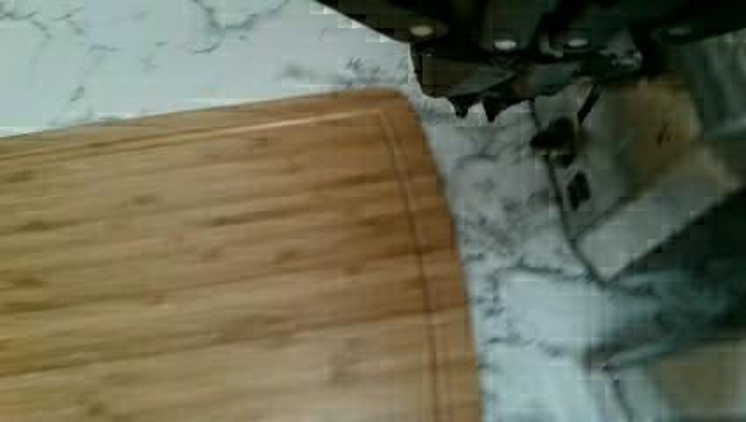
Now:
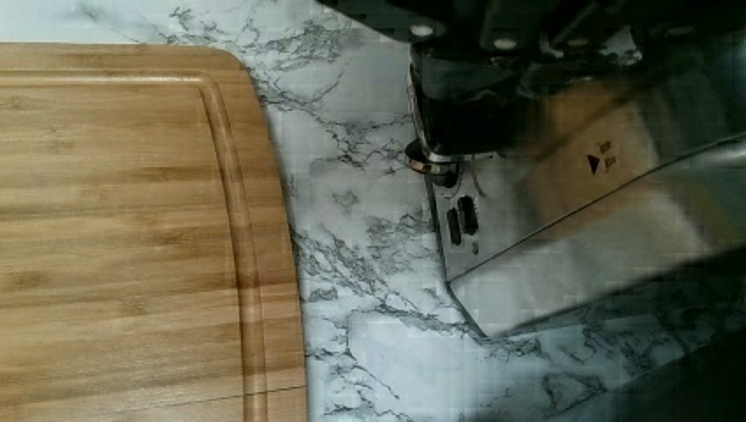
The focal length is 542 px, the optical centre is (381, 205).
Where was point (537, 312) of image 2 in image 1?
[639, 252]
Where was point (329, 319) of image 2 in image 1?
[482, 274]
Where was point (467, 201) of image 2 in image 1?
[580, 178]
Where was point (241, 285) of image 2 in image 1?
[419, 252]
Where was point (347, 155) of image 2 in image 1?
[483, 152]
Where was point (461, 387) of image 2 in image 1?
[589, 322]
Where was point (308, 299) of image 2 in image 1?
[465, 261]
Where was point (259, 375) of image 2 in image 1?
[437, 313]
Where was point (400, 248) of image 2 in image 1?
[530, 220]
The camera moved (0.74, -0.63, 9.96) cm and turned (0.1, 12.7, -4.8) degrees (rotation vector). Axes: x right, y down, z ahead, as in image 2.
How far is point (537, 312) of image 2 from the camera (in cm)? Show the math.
Match in image 1: (639, 252)
Lens distortion: small
With the camera's turn undone = (639, 252) rotated by (-0.1, -12.7, 4.8) degrees = (499, 265)
Parallax in y = 265 - 312 = -47 px
Pixels from centre = 265 - 205 = 60 px
Depth = (focal length × move down - pixels from centre × move ahead) / parallax = (542 × (-0.63) - 60 × 9.96) / (-47) = (-341.46 - 597.6) / (-47) = -939.06 / (-47) = 20.0 cm
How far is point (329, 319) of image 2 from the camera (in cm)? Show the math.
Match in image 1: (482, 274)
Lens distortion: small
With the camera's turn undone = (482, 274) rotated by (-0.1, -12.7, 4.8) degrees = (355, 277)
Parallax in y = 277 - 319 = -42 px
Pixels from centre = 277 - 205 = 72 px
Depth = (focal length × move down - pixels from centre × move ahead) / parallax = (542 × (-0.63) - 72 × 9.96) / (-42) = (-341.46 - 717.12) / (-42) = -1058.58 / (-42) = 25.2 cm
